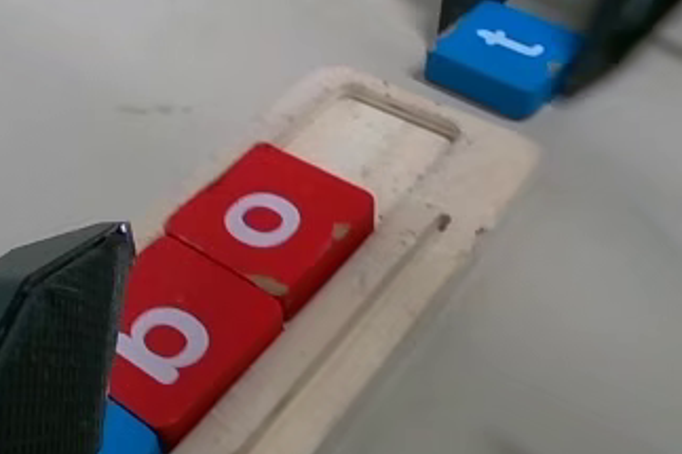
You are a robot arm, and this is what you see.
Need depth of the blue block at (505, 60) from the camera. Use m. About 0.206 m.
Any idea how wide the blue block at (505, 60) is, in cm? About 3.2 cm.
